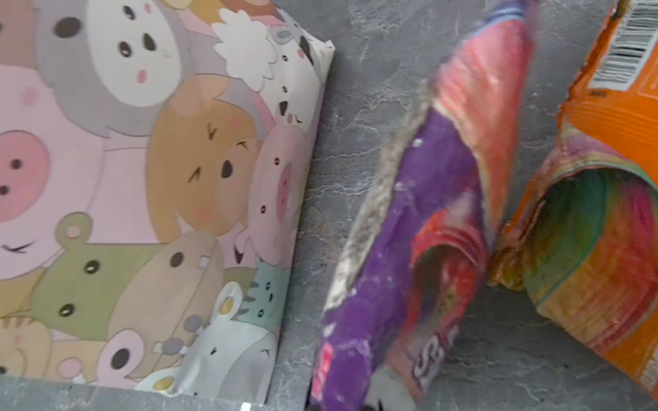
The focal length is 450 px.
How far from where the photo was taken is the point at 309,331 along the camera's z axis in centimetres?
24.5

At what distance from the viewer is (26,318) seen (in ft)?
0.52

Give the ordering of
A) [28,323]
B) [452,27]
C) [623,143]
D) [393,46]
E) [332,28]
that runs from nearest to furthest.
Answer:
[623,143] < [28,323] < [452,27] < [393,46] < [332,28]

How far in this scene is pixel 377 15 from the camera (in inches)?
10.92

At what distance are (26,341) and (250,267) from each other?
9.1cm

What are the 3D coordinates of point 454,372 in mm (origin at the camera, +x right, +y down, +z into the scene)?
(50, 61, 186)

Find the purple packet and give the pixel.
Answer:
(423, 216)

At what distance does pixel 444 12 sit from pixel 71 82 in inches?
7.29

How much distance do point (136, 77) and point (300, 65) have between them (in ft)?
0.33

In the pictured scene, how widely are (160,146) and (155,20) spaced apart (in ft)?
0.15

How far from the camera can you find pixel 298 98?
241 mm

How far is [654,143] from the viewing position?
132 mm

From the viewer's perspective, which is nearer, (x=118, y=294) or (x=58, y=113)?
(x=58, y=113)

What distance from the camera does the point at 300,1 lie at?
0.34m

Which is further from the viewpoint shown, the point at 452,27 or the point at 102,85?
the point at 452,27

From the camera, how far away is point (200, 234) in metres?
0.19

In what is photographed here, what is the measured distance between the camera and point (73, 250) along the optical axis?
0.520 feet

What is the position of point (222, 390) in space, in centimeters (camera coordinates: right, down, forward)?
(-5.2, 8.4, 23.1)
